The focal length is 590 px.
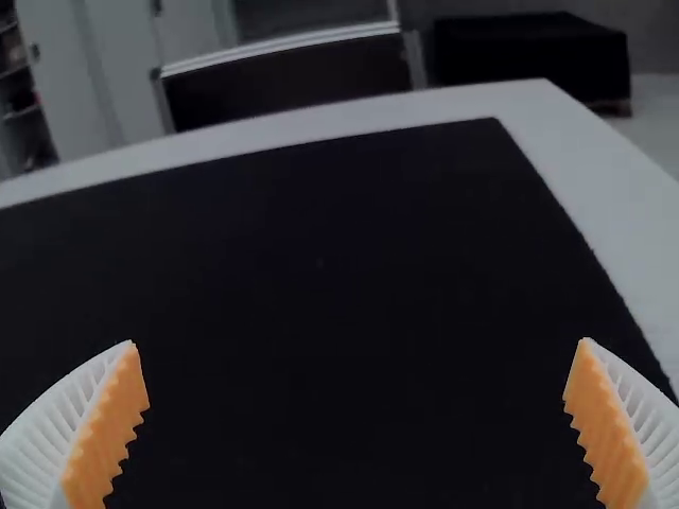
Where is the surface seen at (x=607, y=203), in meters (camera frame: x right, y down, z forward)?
(0.278, -0.067, 0.569)

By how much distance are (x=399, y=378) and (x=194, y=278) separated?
258 millimetres

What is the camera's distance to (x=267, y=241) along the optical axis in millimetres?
603

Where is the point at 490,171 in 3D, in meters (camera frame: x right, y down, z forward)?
(0.169, -0.111, 0.669)

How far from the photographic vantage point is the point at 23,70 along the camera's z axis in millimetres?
3539

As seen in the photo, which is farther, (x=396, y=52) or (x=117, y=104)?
(x=117, y=104)

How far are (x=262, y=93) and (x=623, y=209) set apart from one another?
1245mm

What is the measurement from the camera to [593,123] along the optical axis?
785mm

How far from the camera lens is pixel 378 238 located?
1.872ft

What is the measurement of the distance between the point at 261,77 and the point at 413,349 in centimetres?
132.3

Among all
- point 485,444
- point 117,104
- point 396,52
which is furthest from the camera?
point 117,104

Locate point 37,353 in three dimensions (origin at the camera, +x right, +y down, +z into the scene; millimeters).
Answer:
(-298, 85, 485)

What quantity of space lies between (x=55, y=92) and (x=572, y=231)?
3441 millimetres

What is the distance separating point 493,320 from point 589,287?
0.090 m

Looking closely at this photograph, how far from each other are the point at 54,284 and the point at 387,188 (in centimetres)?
40.9

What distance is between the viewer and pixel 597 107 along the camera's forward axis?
2.887 metres

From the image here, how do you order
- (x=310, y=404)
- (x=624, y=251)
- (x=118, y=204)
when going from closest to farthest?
1. (x=310, y=404)
2. (x=624, y=251)
3. (x=118, y=204)

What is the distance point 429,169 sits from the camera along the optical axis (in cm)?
70.0

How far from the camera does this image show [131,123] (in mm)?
3534

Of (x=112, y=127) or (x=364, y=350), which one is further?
(x=112, y=127)

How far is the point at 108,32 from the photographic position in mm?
3187

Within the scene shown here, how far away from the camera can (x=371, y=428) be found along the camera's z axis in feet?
1.169

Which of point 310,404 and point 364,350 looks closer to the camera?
point 310,404
